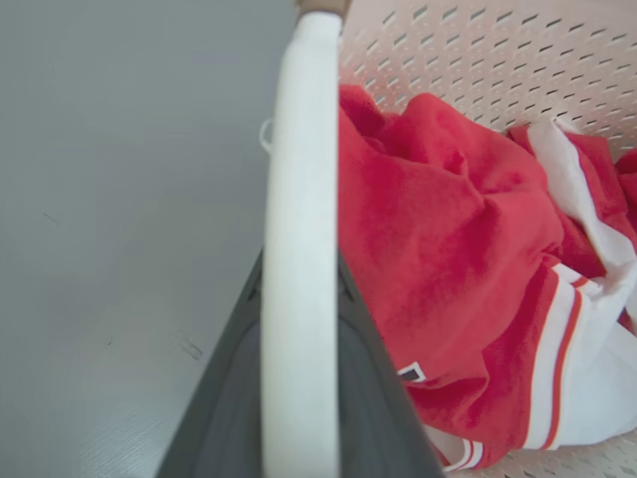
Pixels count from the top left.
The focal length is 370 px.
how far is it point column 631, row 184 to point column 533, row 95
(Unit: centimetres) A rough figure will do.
7 centimetres
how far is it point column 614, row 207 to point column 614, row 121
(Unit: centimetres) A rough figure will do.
5 centimetres
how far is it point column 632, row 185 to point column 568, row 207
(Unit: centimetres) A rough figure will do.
4 centimetres
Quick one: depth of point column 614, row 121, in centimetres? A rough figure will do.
20 centimetres
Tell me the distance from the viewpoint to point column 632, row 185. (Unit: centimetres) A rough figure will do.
20 centimetres
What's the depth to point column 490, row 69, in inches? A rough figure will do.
7 inches
